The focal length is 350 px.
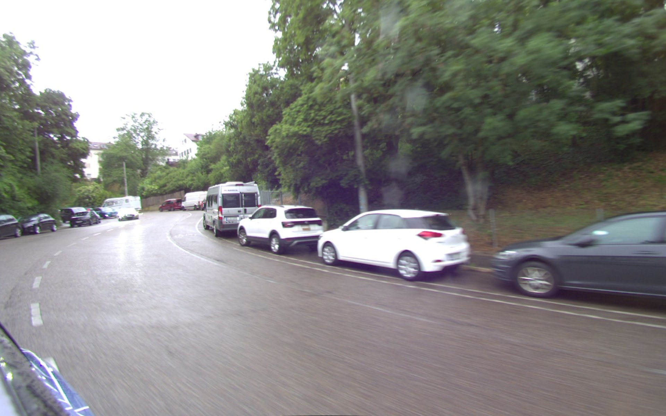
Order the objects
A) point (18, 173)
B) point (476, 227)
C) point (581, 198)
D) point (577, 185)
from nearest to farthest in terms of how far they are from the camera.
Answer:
point (476, 227) → point (581, 198) → point (577, 185) → point (18, 173)

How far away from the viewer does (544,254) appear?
582 cm

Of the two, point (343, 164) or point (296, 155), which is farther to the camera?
point (343, 164)

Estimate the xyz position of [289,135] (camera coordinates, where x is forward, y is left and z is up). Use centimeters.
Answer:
(1269, 142, 253)

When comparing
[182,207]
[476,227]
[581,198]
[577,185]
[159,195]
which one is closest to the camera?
[476,227]

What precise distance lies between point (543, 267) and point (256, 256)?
7771mm

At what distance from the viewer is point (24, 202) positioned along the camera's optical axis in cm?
2971

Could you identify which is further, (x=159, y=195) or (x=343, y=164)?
(x=159, y=195)

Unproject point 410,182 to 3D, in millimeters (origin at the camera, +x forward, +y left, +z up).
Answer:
(19834, -4711, 1342)

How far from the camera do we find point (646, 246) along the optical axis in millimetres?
4923

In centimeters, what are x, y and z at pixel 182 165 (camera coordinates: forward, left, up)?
(7360, 3086, 849)

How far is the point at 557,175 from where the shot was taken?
16426mm

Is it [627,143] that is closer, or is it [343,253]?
[343,253]

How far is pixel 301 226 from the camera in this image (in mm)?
11175

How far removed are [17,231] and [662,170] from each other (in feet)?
113

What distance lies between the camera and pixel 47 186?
3153cm

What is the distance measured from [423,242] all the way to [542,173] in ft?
44.2

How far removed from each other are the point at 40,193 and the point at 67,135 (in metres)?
7.94

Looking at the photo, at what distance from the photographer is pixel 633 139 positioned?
49.5ft

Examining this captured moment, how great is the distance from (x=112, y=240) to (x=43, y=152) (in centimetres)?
2886

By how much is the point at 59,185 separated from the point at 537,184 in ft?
124

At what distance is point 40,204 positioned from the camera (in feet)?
105

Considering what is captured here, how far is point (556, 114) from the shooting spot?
26.0ft
